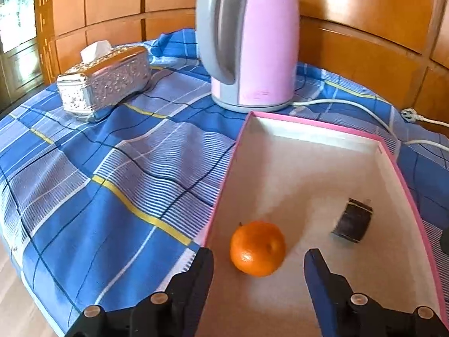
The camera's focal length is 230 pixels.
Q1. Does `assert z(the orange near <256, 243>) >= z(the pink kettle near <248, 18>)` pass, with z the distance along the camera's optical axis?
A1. no

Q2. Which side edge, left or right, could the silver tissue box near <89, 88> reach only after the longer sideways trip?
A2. right

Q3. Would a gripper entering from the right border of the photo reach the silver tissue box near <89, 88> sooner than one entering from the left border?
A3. no

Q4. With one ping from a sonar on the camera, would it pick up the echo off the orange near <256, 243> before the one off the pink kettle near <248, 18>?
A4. yes

